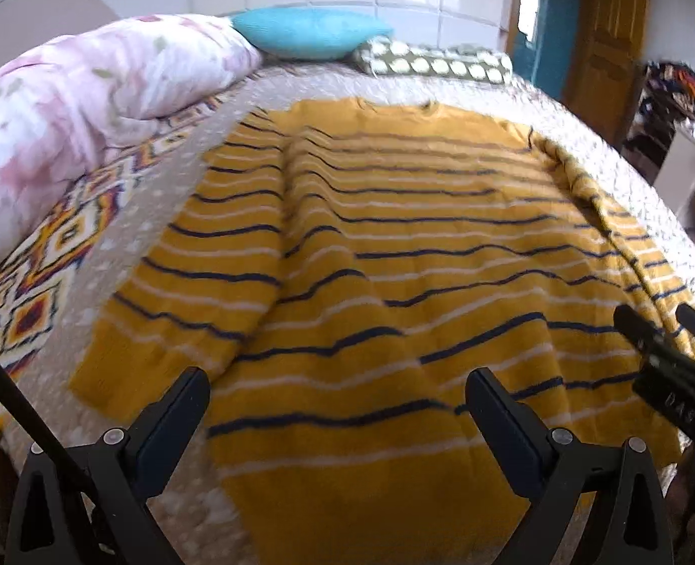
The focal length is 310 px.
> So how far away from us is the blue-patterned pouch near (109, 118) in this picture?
Not visible
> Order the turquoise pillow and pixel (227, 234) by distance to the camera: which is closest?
Pixel (227, 234)
